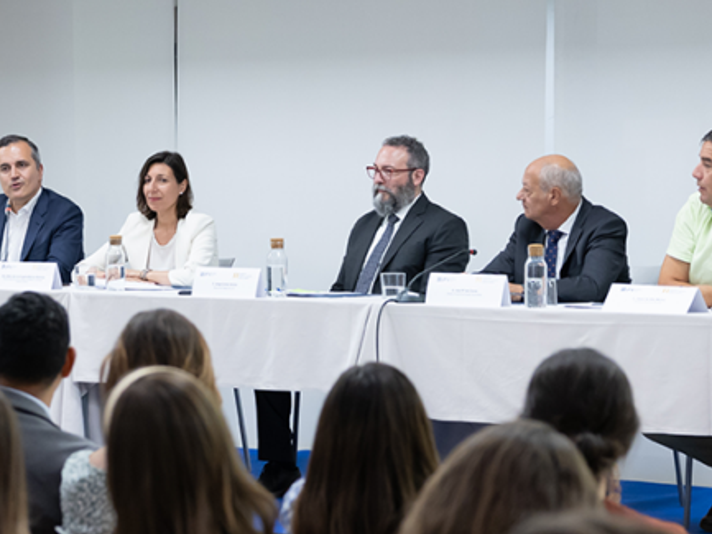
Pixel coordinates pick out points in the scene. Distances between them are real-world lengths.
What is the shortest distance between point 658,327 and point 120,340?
6.11 feet

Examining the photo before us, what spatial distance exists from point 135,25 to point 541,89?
7.07 feet

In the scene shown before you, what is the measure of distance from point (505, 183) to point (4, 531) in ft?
16.0

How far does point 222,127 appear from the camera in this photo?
7584 millimetres

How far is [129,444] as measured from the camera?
215 centimetres

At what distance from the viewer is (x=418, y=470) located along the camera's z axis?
247 centimetres

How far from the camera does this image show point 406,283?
5.84 meters

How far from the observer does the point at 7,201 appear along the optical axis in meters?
6.70

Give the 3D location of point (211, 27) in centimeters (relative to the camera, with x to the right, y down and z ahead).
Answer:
(-69, -115, 757)

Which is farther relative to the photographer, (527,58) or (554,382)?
(527,58)

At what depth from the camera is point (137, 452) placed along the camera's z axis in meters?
2.15

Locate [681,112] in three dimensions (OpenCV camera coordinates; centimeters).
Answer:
(131, -62, 650)

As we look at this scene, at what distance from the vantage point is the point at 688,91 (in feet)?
21.2

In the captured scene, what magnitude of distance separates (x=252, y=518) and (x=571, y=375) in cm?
69

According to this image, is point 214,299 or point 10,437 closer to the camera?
point 10,437

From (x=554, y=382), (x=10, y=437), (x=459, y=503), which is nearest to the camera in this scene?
(x=459, y=503)

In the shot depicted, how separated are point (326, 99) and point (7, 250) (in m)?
1.64

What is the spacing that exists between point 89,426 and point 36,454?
8.64 ft

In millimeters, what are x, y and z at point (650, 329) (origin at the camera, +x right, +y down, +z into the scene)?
(853, 182, 4658)

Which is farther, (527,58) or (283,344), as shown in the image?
(527,58)

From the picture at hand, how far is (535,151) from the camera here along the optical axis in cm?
681

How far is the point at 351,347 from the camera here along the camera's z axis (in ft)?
16.8

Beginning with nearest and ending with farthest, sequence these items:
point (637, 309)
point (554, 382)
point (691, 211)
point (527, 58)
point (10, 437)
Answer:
point (10, 437) < point (554, 382) < point (637, 309) < point (691, 211) < point (527, 58)
